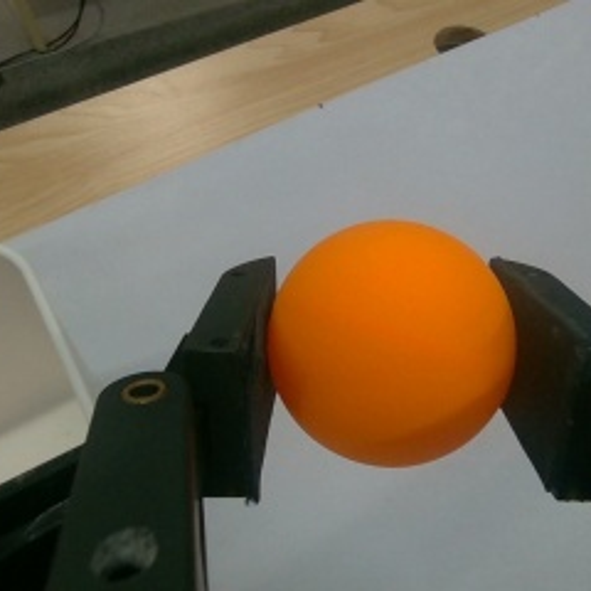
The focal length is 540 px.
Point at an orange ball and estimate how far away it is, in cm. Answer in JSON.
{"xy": [390, 345], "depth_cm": 8.2}
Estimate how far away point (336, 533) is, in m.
0.216
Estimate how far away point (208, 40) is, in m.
1.443
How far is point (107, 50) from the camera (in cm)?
140.3
